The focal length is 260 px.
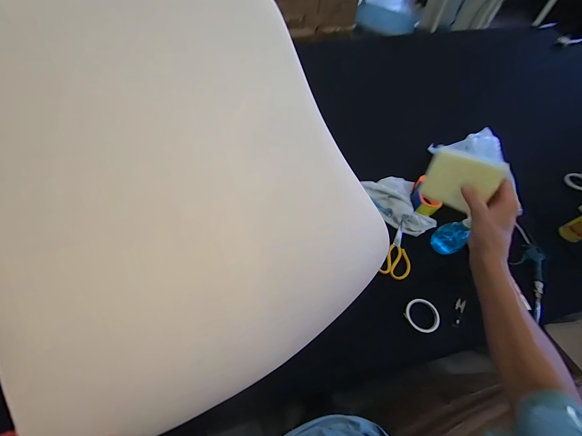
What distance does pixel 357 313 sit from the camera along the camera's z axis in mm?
800

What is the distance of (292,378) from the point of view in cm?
98.9

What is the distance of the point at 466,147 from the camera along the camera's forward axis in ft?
3.179

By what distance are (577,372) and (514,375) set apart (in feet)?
4.587

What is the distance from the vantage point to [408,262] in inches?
32.41

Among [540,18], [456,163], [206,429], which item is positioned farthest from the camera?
[540,18]

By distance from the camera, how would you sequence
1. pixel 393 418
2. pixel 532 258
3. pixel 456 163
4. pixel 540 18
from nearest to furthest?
pixel 456 163 → pixel 393 418 → pixel 532 258 → pixel 540 18

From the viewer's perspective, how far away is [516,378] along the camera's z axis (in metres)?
0.371

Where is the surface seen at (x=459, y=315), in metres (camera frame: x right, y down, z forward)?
(0.494, 0.285, 0.756)

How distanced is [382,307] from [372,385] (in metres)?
0.233

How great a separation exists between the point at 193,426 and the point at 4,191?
1335 mm

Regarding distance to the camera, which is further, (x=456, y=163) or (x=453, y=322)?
(x=453, y=322)

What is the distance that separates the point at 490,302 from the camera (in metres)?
0.428

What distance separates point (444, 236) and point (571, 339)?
101.1 centimetres

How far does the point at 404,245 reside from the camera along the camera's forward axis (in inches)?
34.21

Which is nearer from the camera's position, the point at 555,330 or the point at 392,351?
the point at 392,351

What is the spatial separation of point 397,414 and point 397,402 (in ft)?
0.104

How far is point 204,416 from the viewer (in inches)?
46.15

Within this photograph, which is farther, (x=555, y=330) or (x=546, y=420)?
(x=555, y=330)

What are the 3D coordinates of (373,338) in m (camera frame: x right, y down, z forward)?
(0.245, 0.357, 0.765)

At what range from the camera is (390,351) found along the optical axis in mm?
740

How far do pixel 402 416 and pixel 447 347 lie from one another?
0.740 ft

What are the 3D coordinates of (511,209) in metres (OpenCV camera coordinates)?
(0.375, -0.015, 0.439)
